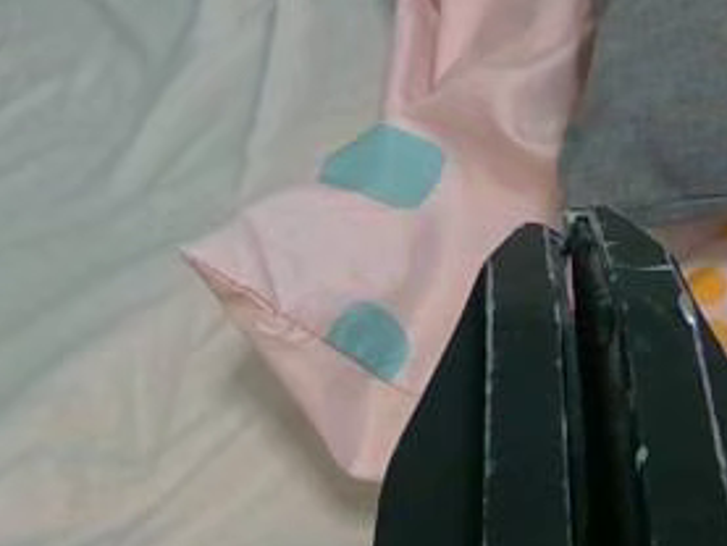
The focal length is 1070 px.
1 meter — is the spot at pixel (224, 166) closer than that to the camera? Yes.
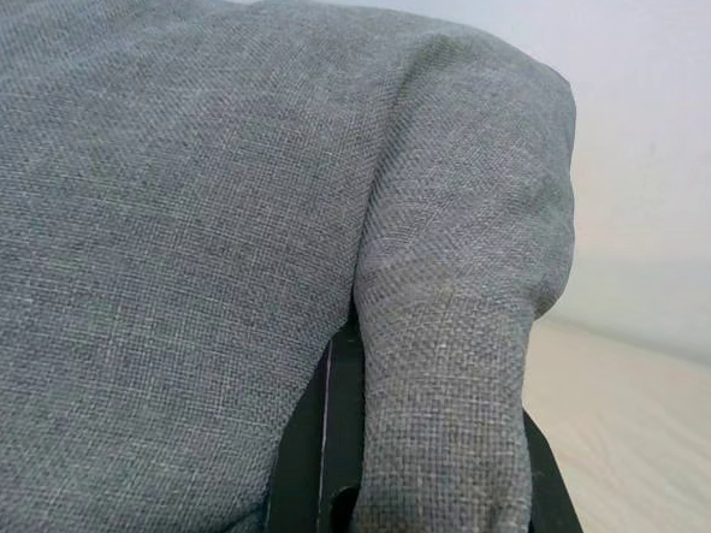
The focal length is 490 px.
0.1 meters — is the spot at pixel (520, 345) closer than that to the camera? Yes.
